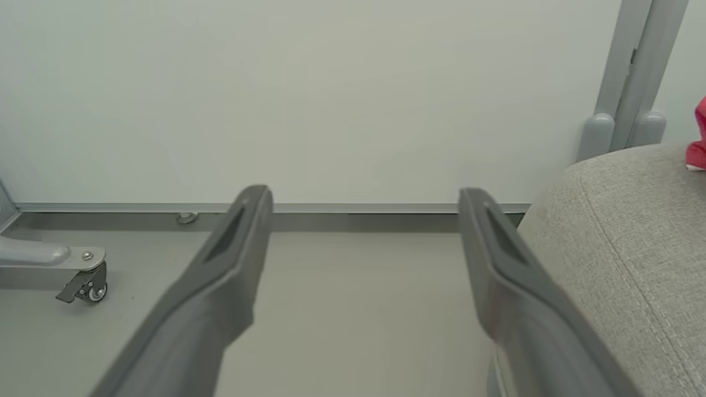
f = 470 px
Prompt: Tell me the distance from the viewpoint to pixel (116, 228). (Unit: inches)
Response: About 34.6 in

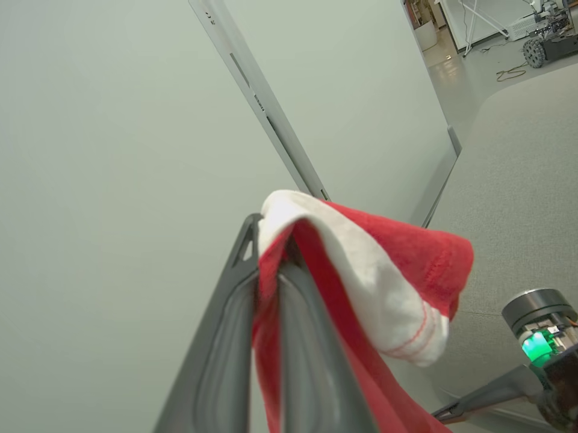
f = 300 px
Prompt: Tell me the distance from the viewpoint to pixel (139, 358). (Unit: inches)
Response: About 18.5 in

